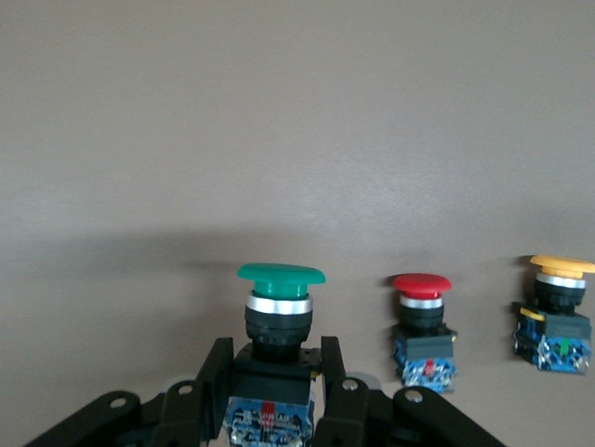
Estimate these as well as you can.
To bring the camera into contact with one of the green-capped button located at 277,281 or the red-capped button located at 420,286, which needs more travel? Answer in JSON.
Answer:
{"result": "the red-capped button"}
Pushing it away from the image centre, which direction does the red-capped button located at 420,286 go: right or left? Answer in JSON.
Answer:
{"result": "right"}
